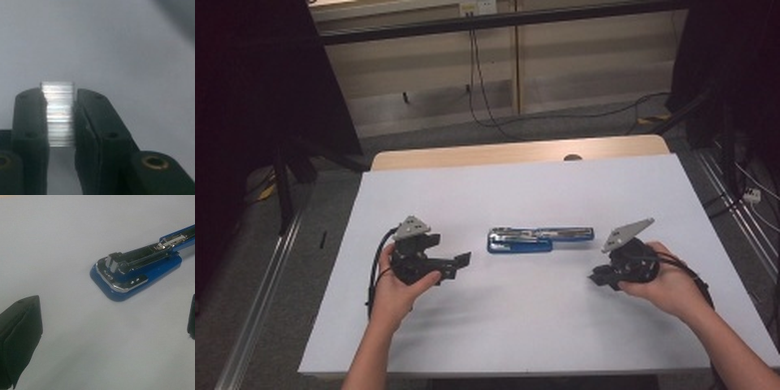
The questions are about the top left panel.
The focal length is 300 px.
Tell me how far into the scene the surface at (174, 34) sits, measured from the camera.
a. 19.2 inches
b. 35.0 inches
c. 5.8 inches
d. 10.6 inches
c. 5.8 inches
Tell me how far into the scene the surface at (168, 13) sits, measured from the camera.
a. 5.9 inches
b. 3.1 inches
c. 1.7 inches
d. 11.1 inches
a. 5.9 inches
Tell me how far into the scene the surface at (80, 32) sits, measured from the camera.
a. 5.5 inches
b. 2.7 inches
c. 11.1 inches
a. 5.5 inches
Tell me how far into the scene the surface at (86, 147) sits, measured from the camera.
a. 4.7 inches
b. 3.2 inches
b. 3.2 inches
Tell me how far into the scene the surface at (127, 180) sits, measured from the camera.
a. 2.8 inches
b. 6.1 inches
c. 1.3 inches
a. 2.8 inches
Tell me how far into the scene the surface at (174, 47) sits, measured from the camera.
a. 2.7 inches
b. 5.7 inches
b. 5.7 inches
